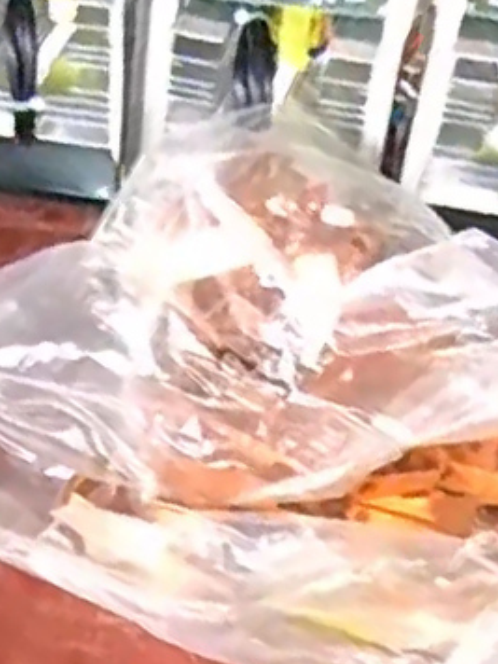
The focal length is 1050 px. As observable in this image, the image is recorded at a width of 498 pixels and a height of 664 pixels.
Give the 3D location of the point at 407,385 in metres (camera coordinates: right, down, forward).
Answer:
(0.051, 0.017, 0.348)

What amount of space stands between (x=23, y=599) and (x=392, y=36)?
0.966 feet

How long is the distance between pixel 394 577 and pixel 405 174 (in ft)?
0.772

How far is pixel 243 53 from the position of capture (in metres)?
0.508

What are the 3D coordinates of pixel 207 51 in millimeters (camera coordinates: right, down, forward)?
(-20, -136, 515)

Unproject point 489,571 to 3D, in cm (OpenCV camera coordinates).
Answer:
(7.9, 7.9, 35.1)

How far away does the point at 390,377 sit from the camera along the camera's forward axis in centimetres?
34.8

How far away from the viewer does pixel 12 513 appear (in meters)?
0.419

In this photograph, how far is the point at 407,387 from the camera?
348 mm

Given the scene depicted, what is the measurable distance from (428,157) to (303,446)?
0.667 feet

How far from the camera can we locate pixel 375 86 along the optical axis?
0.500 metres

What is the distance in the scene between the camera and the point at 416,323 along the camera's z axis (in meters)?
0.351

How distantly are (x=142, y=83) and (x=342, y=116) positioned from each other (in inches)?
3.89

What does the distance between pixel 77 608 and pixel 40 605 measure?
1.5 cm

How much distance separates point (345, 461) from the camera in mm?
383

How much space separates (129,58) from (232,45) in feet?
0.165

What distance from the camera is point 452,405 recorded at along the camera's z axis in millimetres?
347

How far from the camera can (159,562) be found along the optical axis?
366 mm
